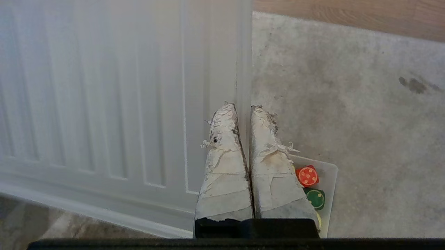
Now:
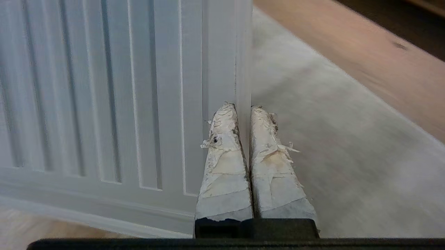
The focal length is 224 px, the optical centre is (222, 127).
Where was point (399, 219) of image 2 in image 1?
[384, 175]
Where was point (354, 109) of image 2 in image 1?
[338, 54]
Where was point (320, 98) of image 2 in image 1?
[299, 45]
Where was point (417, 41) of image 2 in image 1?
out of view
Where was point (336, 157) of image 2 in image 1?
[318, 114]
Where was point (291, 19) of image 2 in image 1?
out of view
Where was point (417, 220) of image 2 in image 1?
[402, 173]
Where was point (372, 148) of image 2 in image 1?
[358, 100]
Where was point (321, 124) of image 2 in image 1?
[300, 77]
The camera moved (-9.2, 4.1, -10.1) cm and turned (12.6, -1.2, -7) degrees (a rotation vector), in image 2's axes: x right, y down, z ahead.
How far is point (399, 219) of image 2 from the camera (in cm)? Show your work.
In image 1: (384, 175)
Lens distortion: too large to triangulate
Estimated depth ≈ 64.9 cm
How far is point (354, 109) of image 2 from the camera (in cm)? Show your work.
In image 1: (338, 54)
Lens distortion: small
Without the rotation = (338, 54) rotated by (-12.6, 1.2, 7) degrees = (344, 119)
Disparity in x = 344 - 354 = -10 px
Pixels from centre = 344 - 222 = 122 px
Depth = (focal length × move right - pixels from centre × move ahead) / disparity = (224 × (-9.2) - 122 × (-10.1)) / (-10) = (-2060.8 - (-1232.2)) / (-10) = -828.6 / (-10) = 82.9 cm
